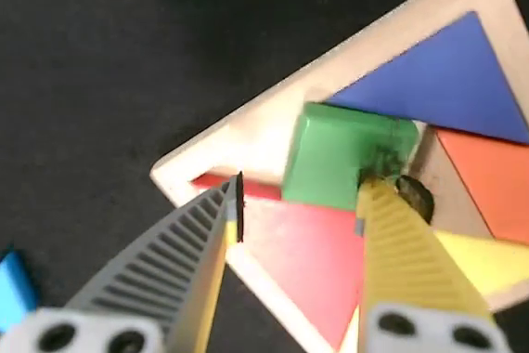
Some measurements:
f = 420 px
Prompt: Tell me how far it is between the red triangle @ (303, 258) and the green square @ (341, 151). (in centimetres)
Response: approximately 4.7 cm

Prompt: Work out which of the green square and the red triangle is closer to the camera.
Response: the green square

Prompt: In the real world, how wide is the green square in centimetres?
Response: approximately 3.4 cm

